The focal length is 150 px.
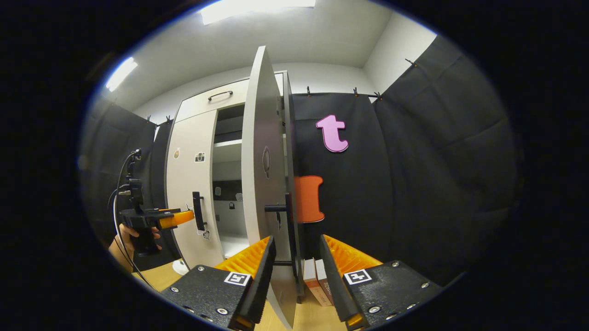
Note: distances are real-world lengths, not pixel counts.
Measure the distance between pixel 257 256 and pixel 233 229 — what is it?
0.74m

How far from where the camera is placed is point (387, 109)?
0.88 metres

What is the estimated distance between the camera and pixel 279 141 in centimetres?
36.8

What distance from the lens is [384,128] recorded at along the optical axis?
3.007 feet

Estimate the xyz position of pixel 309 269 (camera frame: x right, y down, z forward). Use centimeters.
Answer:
(5.0, 40.0, 40.3)

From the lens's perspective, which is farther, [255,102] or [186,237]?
[186,237]

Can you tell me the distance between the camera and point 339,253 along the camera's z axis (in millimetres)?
100

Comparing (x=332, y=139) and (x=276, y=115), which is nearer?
(x=276, y=115)

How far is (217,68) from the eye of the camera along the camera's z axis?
1480 millimetres

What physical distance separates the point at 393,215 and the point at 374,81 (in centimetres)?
202.2

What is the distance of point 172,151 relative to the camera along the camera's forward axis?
1.462 ft

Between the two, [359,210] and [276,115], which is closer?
[276,115]

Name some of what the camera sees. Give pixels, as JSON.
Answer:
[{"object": "wooden floor", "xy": [318, 312]}]

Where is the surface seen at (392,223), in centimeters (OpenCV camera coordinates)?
(62.9, 40.1, 74.6)

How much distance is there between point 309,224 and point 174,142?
853mm

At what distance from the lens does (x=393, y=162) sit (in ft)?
2.74

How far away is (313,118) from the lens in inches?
38.19

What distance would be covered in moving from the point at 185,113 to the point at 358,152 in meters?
1.00
